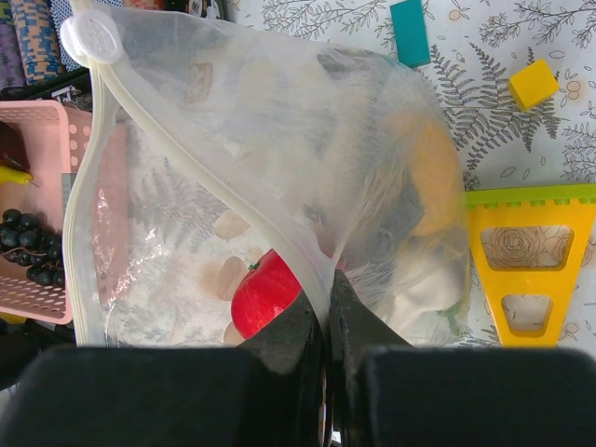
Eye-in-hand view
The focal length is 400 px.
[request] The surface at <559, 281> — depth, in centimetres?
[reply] 28.9
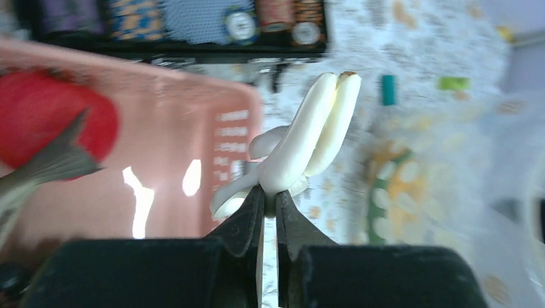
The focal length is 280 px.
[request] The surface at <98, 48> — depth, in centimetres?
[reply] 20.8
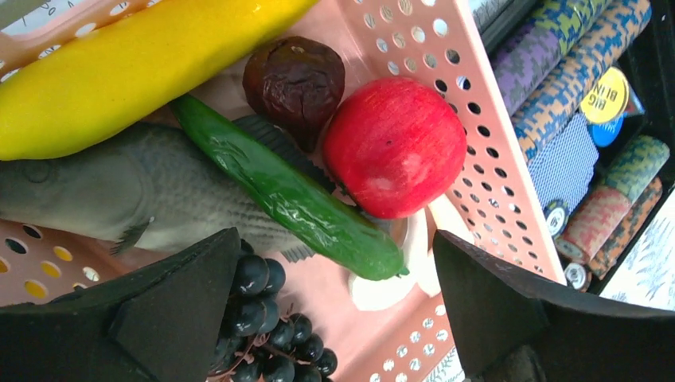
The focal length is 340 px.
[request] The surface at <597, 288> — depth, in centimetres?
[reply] 35.0
